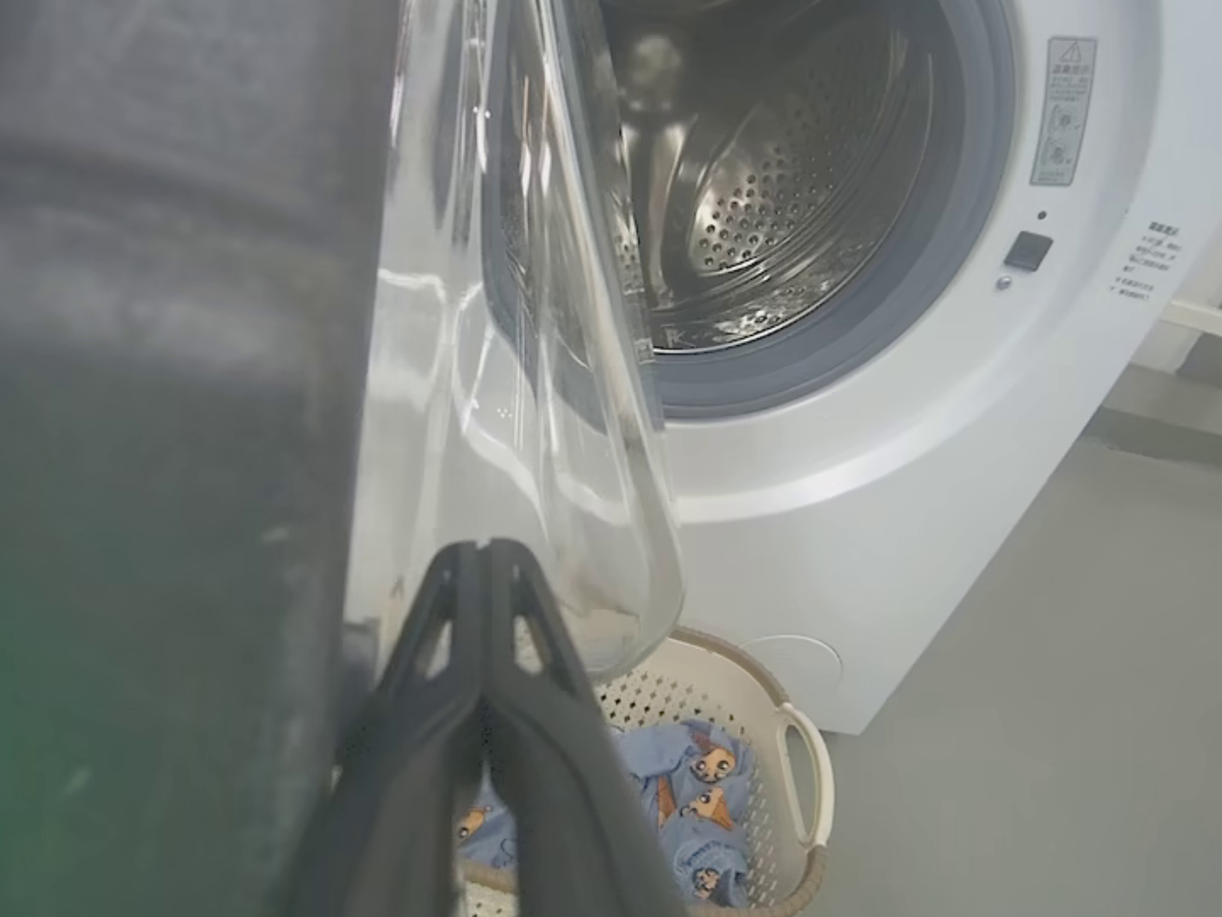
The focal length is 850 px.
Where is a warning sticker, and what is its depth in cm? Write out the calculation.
Pixel: (1068, 87)
Opposite edges: (1055, 185), (1075, 37)
Span in the image = √((1075 − 1055)² + (185 − 37)²) = 149 px
Actual span ≈ 7.9 cm
Depth = focal length × actual span ÷ span in the image = 850 × 7.9 ÷ 149 = 45.1 cm
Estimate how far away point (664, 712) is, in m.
0.66
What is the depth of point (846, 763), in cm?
71.7
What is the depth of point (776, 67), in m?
0.47
